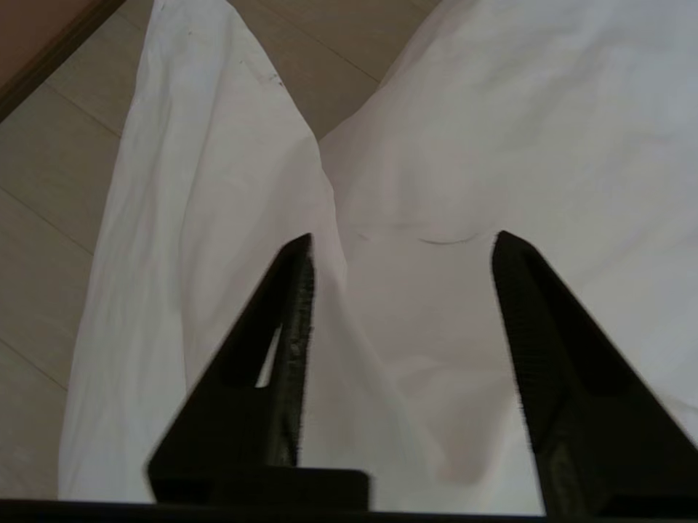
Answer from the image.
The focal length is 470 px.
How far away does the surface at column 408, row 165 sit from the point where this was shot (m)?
Approximately 0.275 m.
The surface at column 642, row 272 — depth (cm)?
Close to 25.9 cm.
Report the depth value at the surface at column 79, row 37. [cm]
I'd say 90.0 cm.
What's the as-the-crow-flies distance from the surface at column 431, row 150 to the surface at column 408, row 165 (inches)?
Close to 0.6 in.
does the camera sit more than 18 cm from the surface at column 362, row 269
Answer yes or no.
yes
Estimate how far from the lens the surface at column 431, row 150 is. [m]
0.276 m.
